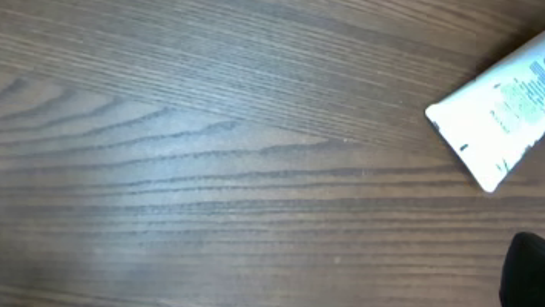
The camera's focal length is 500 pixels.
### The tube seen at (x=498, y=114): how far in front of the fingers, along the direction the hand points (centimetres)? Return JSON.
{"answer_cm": 25.0}

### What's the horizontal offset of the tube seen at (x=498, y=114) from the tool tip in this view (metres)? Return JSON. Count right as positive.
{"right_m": 0.197}

